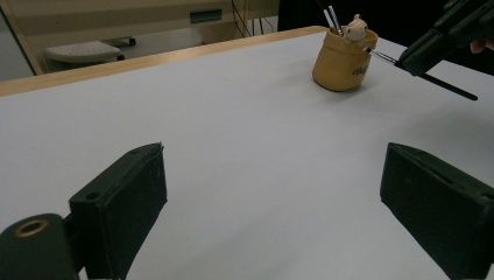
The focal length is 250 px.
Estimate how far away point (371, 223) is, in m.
0.214
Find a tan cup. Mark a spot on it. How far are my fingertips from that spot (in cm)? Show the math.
Where the fingertips would meet: pixel (268, 156), depth ≈ 11.4 cm
Tan cup: pixel (341, 62), depth ≈ 35.8 cm
Forward = object depth - fingertip depth = 35.8 - 11.4 = 24.4 cm
Right of the fingertips ≈ 12.5 cm
Down from the fingertips ≈ -11.7 cm
Total distance = √(forward² + right² + down²) = √(24.4² + 12.5² + (-11.7)²) = 29.8 cm
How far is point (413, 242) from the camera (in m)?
0.203
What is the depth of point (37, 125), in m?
0.284
